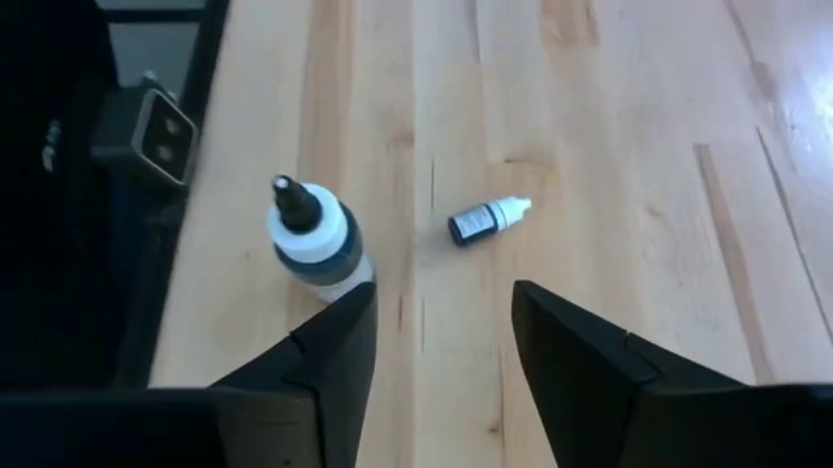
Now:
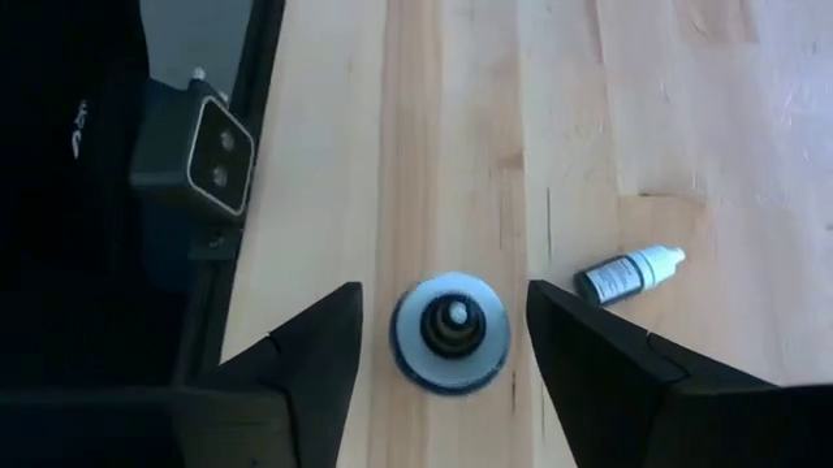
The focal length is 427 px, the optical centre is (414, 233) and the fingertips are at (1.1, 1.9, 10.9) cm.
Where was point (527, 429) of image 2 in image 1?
[410, 342]
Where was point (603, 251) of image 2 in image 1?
[473, 204]
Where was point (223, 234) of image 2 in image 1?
[170, 203]
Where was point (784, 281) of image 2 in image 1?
[609, 222]
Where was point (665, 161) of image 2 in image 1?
[525, 136]
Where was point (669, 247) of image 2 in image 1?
[520, 198]
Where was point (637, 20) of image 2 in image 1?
[508, 29]
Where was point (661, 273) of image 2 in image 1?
[512, 217]
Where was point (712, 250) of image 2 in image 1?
[557, 199]
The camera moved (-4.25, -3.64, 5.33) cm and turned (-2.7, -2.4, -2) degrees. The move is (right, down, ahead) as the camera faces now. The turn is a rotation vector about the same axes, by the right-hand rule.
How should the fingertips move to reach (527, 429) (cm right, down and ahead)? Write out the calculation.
Same point in image 1: (410, 342)
Lens distortion: small
With the camera's turn undone = (410, 342) rotated by (2.7, 2.4, 2) degrees = (424, 321)
Shift in y = 321 - 429 = -108 px
Pixels from centre = 321 - 233 = 88 px
Depth = (focal length * move down - pixels from centre * move ahead) / shift = (427 * (-3.64) - 88 * 5.33) / (-108) = (-1554.28 - 469.04) / (-108) = -2023.32 / (-108) = 18.7 cm
Right of the camera = (x - centre x) * depth / focal length = (527 - 414) * 18.7 / 427 = 4.9 cm
Down from the camera = (y - centre y) * depth / focal length = (429 - 233) * 18.7 / 427 = 8.6 cm
From the fingertips = (right, down, depth) - fingertips = (4.9, 8.6, 18.7) - (1.1, 1.9, 10.9) = (3.8, 6.7, 7.8) cm
Between the fingers? no
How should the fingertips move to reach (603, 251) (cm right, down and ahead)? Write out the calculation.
Same point in image 1: (473, 204)
Lens distortion: small
With the camera's turn undone = (473, 204) rotated by (2.7, 2.4, 2) degrees = (493, 186)
Shift in x = 493 - 603 = -110 px
Pixels from centre = 493 - 414 = 79 px
Depth = (focal length * move right - pixels from centre * move ahead) / shift = (427 * (-4.25) - 79 * 5.33) / (-110) = (-1814.75 - 421.07) / (-110) = -2235.82 / (-110) = 20.3 cm
Right of the camera = (x - centre x) * depth / focal length = (603 - 414) * 20.3 / 427 = 9.0 cm
Down from the camera = (y - centre y) * depth / focal length = (251 - 233) * 20.3 / 427 = 0.9 cm
From the fingertips = (right, down, depth) - fingertips = (9.0, 0.9, 20.3) - (1.1, 1.9, 10.9) = (7.9, -1.0, 9.4) cm
Between the fingers? no
